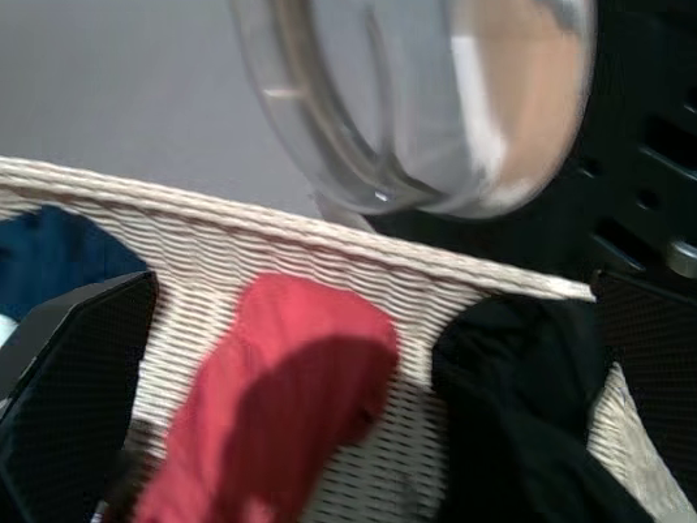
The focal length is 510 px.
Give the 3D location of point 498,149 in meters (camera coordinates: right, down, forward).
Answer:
(0.086, -0.065, 0.294)

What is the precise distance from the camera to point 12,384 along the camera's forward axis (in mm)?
64

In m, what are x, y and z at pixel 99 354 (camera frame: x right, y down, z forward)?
(-0.041, 0.015, 0.082)

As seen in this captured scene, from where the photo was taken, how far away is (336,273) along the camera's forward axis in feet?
0.97

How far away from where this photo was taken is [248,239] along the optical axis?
0.29 meters

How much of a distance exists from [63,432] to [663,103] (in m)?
0.25

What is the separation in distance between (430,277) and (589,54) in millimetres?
136

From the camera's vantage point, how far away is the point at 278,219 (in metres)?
0.28

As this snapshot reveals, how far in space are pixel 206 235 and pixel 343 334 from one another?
9.9cm

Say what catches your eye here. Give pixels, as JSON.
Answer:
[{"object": "glass porthole door", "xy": [413, 59]}]

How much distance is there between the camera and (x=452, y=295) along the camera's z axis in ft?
0.96

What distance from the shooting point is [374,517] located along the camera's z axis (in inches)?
10.43

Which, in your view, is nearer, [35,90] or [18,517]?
[18,517]

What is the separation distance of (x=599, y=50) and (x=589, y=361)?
0.15 meters

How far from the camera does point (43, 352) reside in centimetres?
7.0

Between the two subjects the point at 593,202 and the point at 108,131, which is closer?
the point at 593,202

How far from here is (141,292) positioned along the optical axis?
9.8cm

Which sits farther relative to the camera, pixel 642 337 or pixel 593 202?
pixel 593 202
